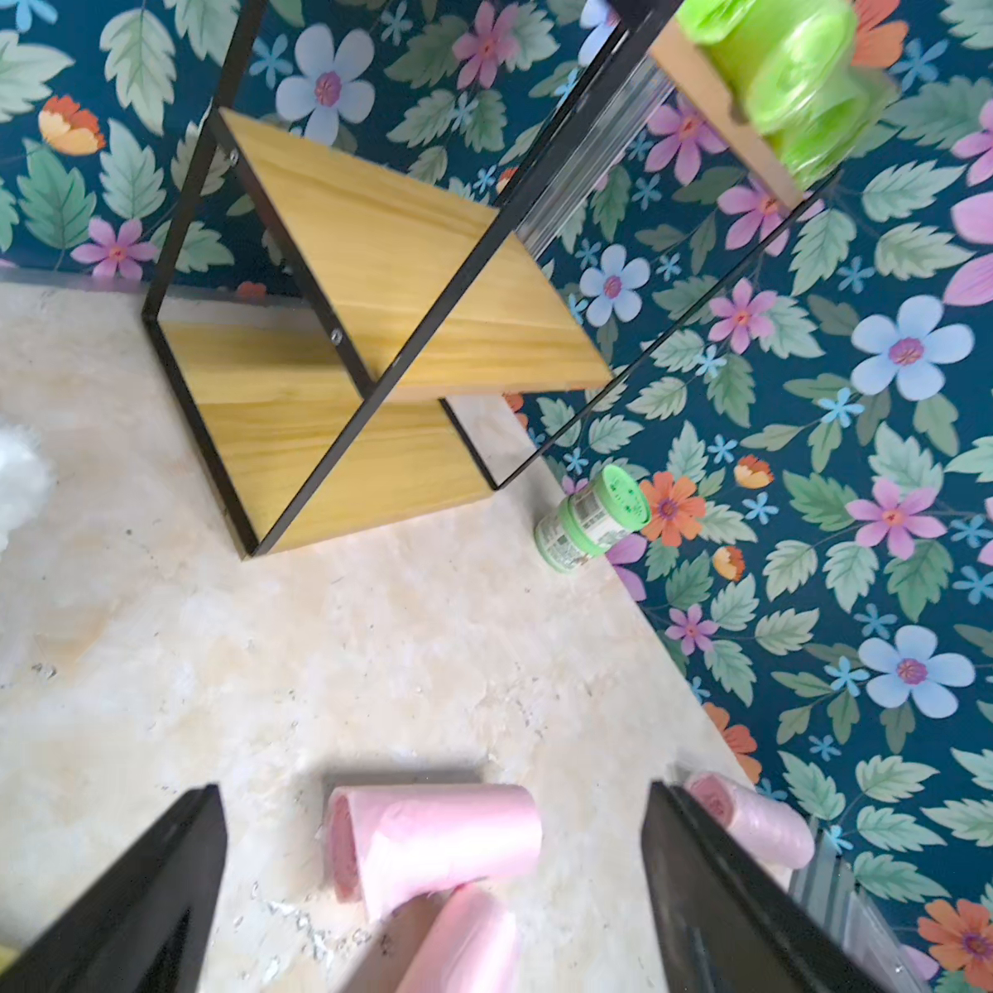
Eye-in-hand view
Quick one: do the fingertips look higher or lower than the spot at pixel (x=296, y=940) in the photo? The fingertips are higher in the photo.
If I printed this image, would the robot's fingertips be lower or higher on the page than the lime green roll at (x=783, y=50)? The robot's fingertips are lower in the image.
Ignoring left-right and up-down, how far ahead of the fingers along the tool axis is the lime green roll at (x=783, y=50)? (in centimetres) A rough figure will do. 22 cm from the fingertips.
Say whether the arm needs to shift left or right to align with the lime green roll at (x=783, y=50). For the lime green roll at (x=783, y=50), it's right.
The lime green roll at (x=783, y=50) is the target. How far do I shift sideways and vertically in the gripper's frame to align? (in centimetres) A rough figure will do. You'd move 14 cm to the right and 14 cm up.
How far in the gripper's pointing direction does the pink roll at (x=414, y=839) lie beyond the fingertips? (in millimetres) About 132 mm, forward only.
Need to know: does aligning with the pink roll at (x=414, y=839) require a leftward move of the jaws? yes
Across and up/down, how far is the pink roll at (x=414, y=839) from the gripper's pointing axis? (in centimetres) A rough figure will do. The sideways and vertical offset from the gripper's axis to the pink roll at (x=414, y=839) is 2 cm to the left and 21 cm down.
